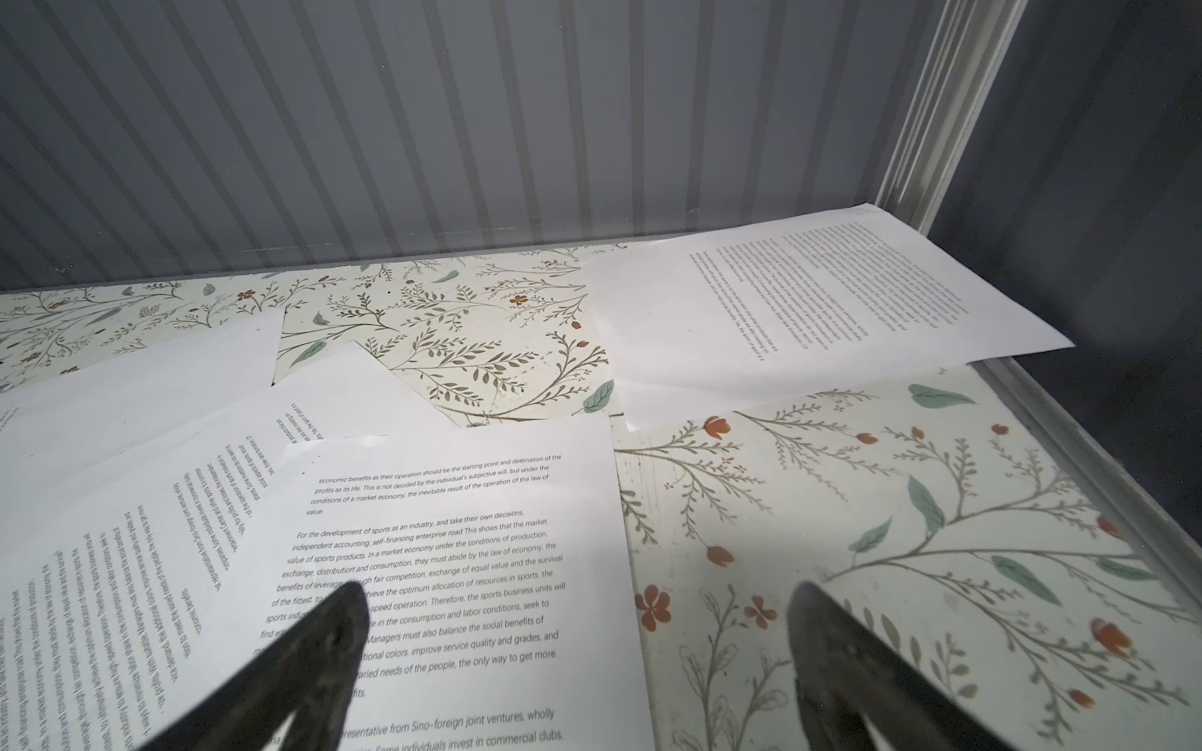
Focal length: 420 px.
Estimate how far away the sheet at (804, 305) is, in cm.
33.1
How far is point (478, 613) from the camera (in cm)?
19.6
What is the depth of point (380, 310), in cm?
38.7
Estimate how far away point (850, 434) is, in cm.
24.0
